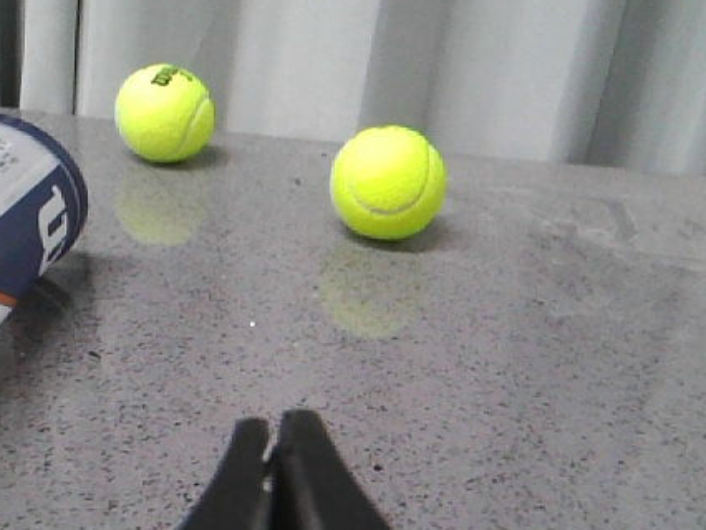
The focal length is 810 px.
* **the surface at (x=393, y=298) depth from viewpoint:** 41.2 centimetres.
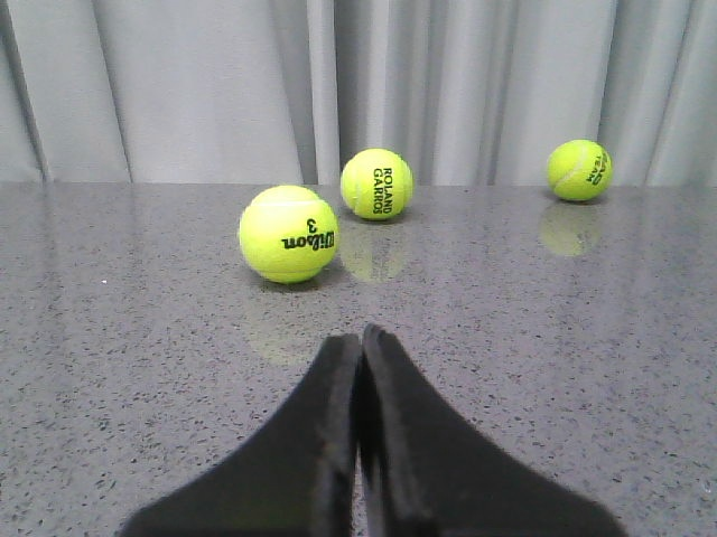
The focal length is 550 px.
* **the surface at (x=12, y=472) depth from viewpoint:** 21.3 centimetres.
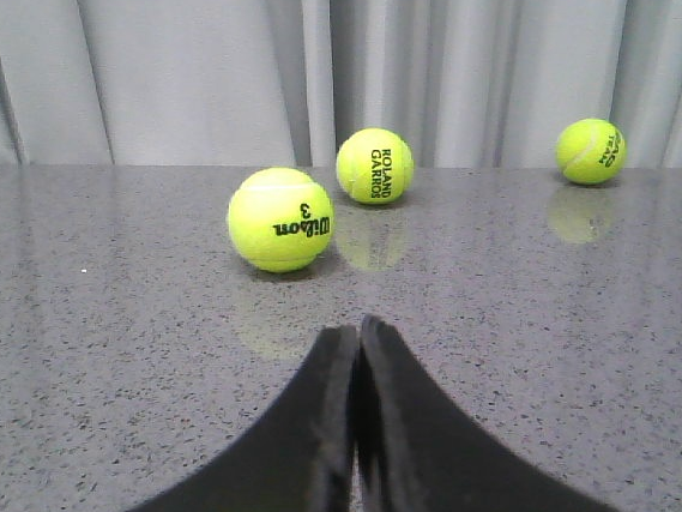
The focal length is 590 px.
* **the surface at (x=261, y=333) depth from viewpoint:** 31.4 centimetres.
